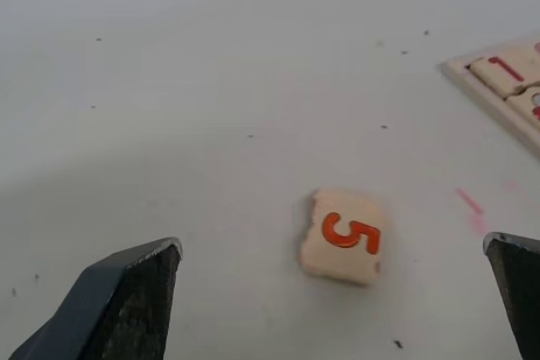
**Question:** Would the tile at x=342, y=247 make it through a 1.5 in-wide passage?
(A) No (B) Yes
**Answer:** B

